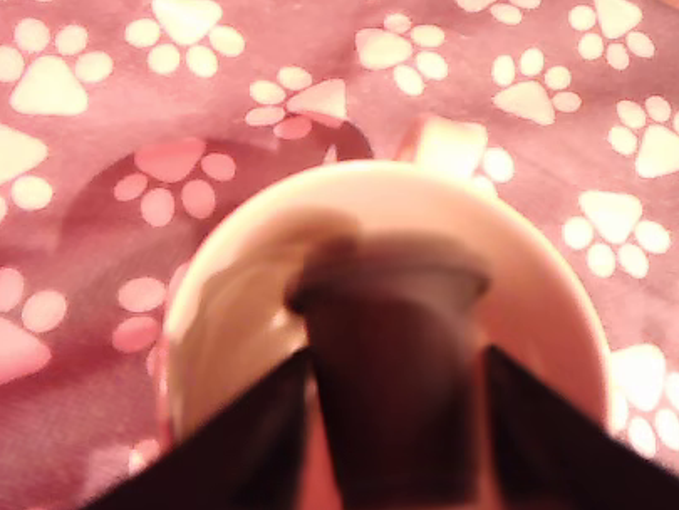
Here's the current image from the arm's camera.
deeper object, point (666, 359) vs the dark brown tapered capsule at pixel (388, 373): point (666, 359)
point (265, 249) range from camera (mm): 150
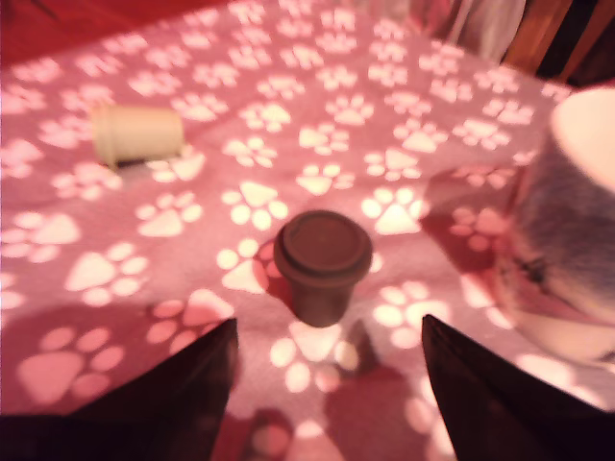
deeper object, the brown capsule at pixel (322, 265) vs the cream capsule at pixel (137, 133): cream capsule
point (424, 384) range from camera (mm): 159
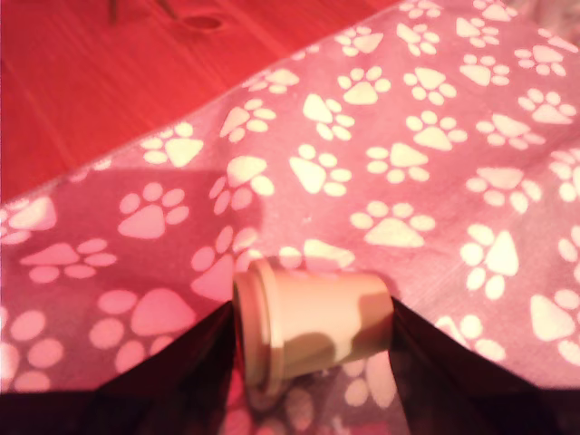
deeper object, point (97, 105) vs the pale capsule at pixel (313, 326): point (97, 105)
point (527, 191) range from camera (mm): 210
